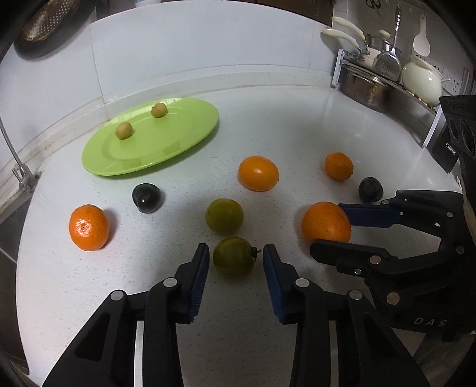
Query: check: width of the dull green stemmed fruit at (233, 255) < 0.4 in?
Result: no
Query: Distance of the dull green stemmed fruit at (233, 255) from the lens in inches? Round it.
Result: roughly 4 in
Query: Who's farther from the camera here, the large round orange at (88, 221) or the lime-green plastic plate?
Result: the lime-green plastic plate
